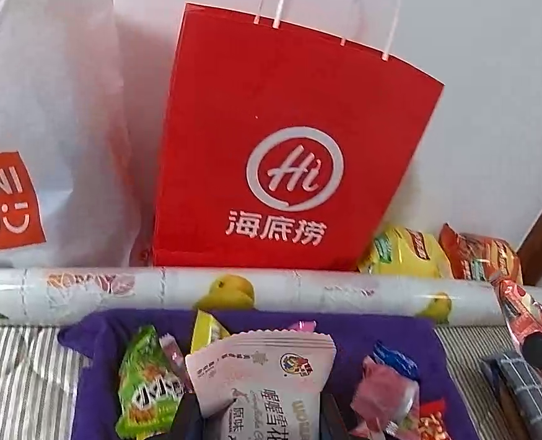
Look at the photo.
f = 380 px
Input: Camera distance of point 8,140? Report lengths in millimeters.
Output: I'd estimate 221 mm.
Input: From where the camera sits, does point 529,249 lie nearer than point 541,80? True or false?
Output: false
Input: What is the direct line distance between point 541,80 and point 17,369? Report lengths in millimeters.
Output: roughly 760 mm
